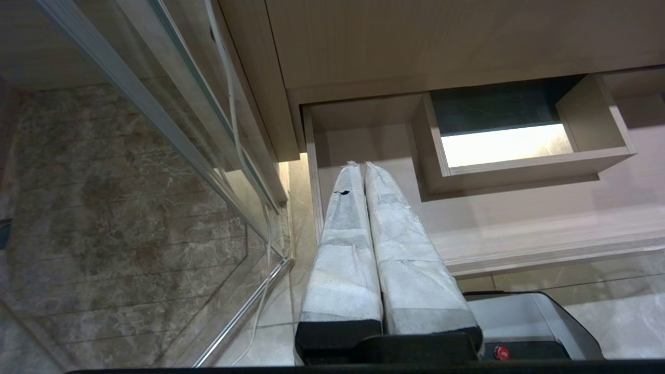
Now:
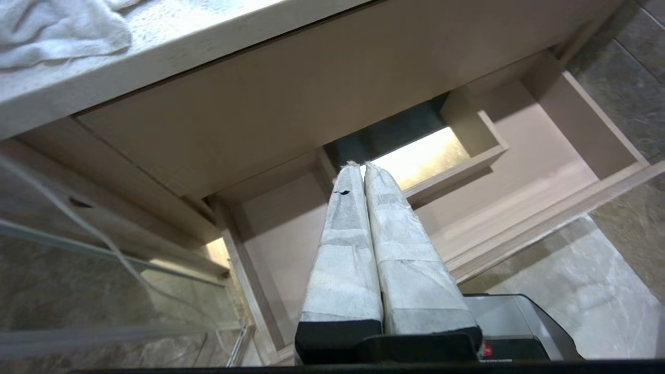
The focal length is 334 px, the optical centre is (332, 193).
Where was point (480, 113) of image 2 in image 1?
[612, 108]
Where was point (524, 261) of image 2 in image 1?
[595, 293]
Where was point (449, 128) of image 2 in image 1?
[560, 124]
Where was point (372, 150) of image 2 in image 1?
[472, 123]
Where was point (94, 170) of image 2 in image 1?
[235, 14]
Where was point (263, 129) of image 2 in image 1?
[398, 34]
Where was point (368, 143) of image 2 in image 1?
[470, 115]
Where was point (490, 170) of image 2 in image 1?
[595, 176]
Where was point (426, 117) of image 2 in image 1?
[536, 107]
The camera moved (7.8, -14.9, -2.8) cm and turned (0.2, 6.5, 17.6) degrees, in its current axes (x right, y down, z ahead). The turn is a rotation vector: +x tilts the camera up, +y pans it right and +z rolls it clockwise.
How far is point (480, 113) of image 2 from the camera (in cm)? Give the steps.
Match in image 1: (612, 108)
Lens distortion: small
Without the rotation = (612, 108) rotated by (-0.2, -6.5, -17.6) degrees = (519, 47)
Shift in y = 47 - 113 = -66 px
Pixels from centre = 47 - 193 = -146 px
Depth = (focal length * move down - pixels from centre * move ahead) / shift = (334 * (-14.9) - (-146) * (-2.8)) / (-66) = (-4976.6 - 408.8) / (-66) = -5385.4 / (-66) = 81.6 cm
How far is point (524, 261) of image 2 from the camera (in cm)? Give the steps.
Match in image 1: (595, 293)
Lens distortion: small
Without the rotation = (595, 293) rotated by (-0.2, -6.5, -17.6) degrees = (555, 214)
Shift in y = 214 - 261 = -47 px
Pixels from centre = 214 - 193 = 21 px
Depth = (focal length * move down - pixels from centre * move ahead) / shift = (334 * (-14.9) - 21 * (-2.8)) / (-47) = (-4976.6 - (-58.8)) / (-47) = -4917.8 / (-47) = 104.6 cm
